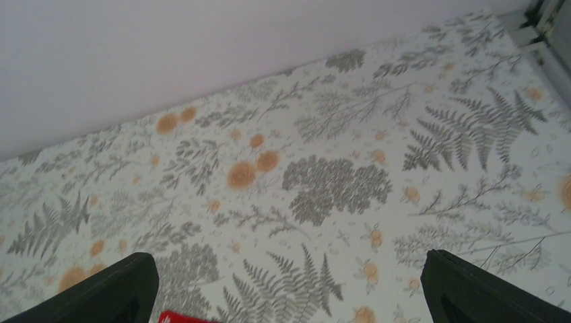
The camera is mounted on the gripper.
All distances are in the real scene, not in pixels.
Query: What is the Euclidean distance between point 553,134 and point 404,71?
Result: ~6.9 inches
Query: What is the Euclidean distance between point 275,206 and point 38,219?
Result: ~16.2 inches
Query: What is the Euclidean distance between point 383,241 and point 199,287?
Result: ~8.6 inches
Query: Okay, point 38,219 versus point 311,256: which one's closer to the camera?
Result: Point 311,256 is nearer.
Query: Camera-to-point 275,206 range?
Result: Roughly 14.0 inches from the viewpoint.
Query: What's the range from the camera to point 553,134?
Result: 11.7 inches.
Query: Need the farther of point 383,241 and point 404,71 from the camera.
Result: Point 404,71, by depth.
